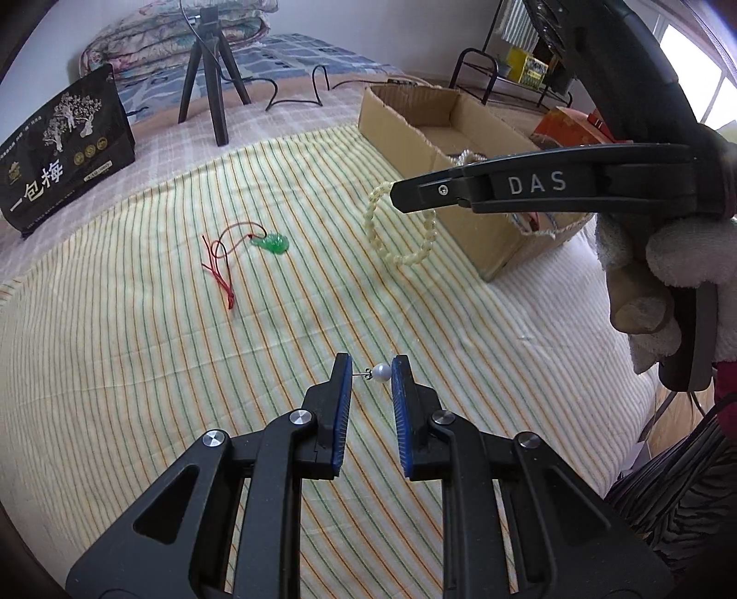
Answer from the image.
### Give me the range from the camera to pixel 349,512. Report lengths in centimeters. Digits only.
12.2

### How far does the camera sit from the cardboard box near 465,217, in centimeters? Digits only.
21.4

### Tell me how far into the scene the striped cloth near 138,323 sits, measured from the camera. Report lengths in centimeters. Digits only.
15.1

